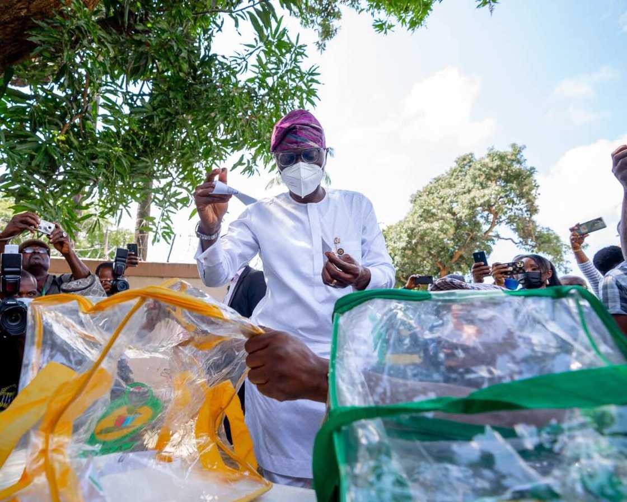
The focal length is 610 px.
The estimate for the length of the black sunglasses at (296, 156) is 0.6 feet.
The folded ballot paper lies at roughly 6.2 feet from the camera.
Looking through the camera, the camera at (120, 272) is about 9.9 feet away.
